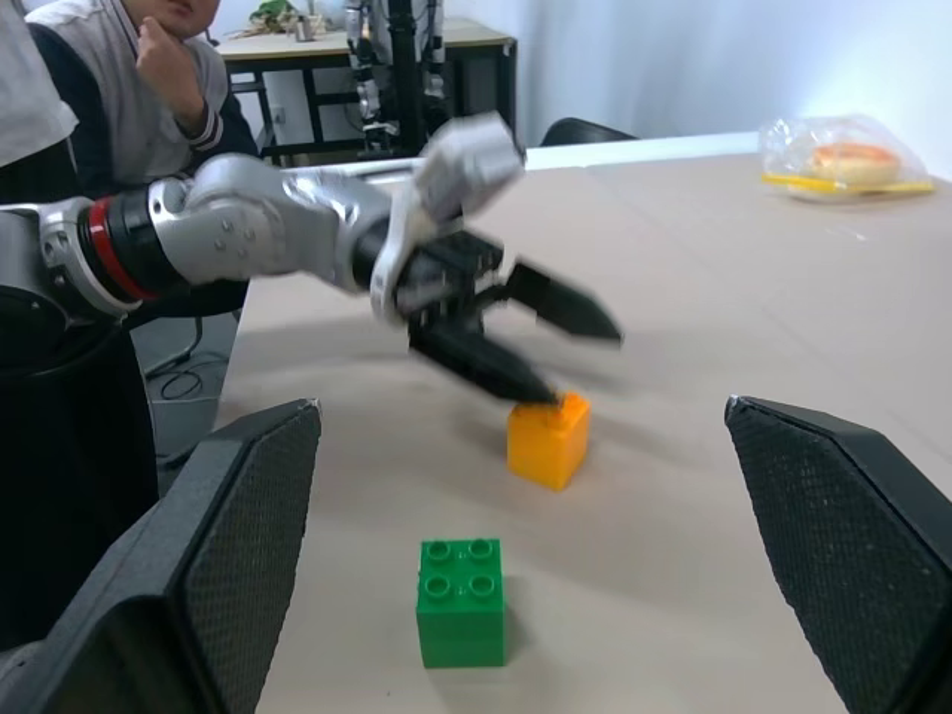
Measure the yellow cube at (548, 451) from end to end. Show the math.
Actual size ≈ 4.1 cm
Edges: (548, 406), (548, 487)
Size in the image = 487 − 406 = 81 px
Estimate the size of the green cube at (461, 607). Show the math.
Actual size ≈ 4.6 cm
Edges: (461, 540), (461, 667)
Size in the image = 667 − 540 = 127 px
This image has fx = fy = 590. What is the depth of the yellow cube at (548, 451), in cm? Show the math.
Depth = focal length × actual size / size in the image = 590 × 4.1 / 81 = 29.9 cm
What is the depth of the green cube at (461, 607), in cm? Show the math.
Depth = focal length × actual size / size in the image = 590 × 4.6 / 127 = 21.4 cm
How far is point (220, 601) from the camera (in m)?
0.064
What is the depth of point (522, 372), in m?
0.280
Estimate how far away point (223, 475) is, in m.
0.070
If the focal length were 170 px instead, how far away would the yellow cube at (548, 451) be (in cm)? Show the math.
Depth = focal length × actual size / size in the image = 170 × 4.1 / 81 = 8.6 cm
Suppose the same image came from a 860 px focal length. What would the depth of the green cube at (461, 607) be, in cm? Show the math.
Depth = focal length × actual size / size in the image = 860 × 4.6 / 127 = 31.1 cm
